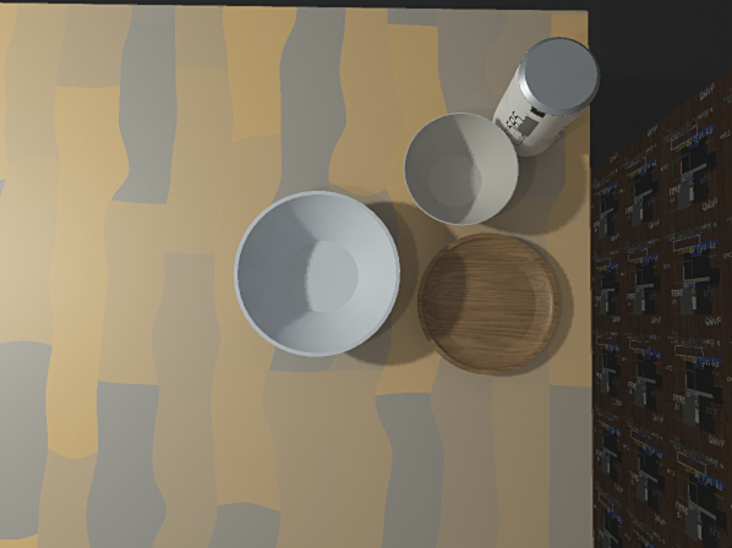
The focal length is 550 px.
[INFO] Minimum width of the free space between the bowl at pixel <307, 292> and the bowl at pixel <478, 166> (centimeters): 3.5 centimeters
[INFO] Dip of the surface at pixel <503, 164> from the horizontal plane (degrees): 62°
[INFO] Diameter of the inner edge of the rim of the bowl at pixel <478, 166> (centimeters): 10.5 centimeters
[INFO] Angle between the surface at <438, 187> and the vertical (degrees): 89°
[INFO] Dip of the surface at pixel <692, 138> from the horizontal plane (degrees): 90°
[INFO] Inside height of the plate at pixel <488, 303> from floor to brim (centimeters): 0.8 centimeters
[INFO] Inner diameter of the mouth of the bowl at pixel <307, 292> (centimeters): 14.6 centimeters
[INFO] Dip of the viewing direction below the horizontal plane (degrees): 85°
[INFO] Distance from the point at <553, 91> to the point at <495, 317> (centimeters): 21.9 centimeters
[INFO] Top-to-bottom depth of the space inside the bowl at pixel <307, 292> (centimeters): 4.5 centimeters
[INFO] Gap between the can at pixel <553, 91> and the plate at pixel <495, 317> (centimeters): 8.4 centimeters
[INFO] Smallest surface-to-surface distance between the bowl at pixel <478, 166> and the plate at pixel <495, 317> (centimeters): 1.9 centimeters
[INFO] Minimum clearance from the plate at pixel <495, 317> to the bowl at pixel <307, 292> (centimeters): 3.7 centimeters
